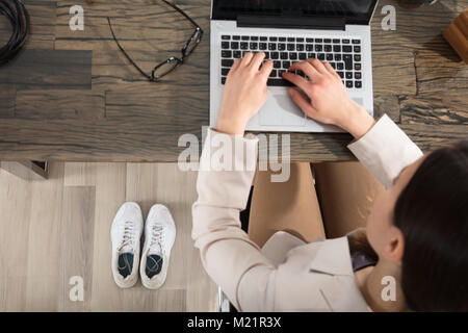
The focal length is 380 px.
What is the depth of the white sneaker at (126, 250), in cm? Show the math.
Edge pixels: (126, 201), (126, 288)
Physical size across the view ≈ 32.9 cm
Apparent size = 288 - 201 = 87 px
Depth = focal length × physical size / apparent size = 380 × 32.9 / 87 = 143.7 cm
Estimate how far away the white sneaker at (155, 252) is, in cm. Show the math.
Edge pixels: (163, 204), (152, 289)
Physical size across the view ≈ 33.0 cm
Apparent size = √((163 - 152)² + (289 - 204)²) = 86 px
Depth = focal length × physical size / apparent size = 380 × 33.0 / 86 = 145.8 cm
